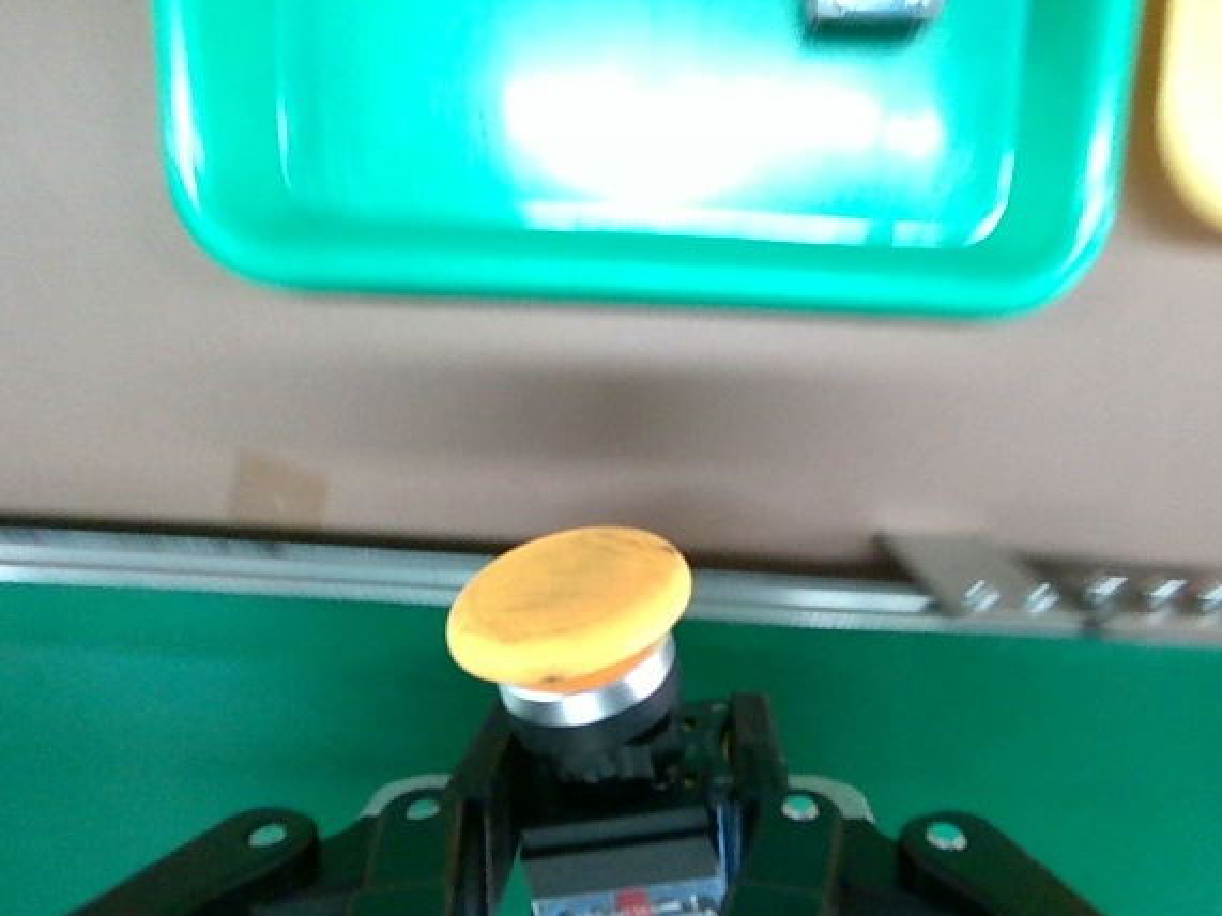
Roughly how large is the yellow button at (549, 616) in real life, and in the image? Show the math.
Actual size ≈ 3.9 cm
Opposite edges: (447, 642), (690, 582)
Size in the image = √((690 - 447)² + (642 - 582)²) = 250 px
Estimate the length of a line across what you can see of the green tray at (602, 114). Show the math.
Actual size ≈ 25.1 cm
Opposite edges: (165, 120), (1124, 120)
Size in the image = 1124 - 165 = 959 px
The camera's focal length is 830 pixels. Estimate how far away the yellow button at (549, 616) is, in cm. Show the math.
Distance = focal length × actual size / size in the image = 830 × 3.9 / 250 = 12.9 cm
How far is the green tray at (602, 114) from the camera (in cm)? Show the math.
Distance = focal length × actual size / size in the image = 830 × 25.1 / 959 = 21.7 cm
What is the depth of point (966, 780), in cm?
20.3
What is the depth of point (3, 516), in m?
0.262
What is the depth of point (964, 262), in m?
0.235
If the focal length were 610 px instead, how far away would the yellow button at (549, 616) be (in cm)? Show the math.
Distance = focal length × actual size / size in the image = 610 × 3.9 / 250 = 9.5 cm
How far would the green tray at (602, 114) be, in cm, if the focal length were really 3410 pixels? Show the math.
Distance = focal length × actual size / size in the image = 3410 × 25.1 / 959 = 89.3 cm
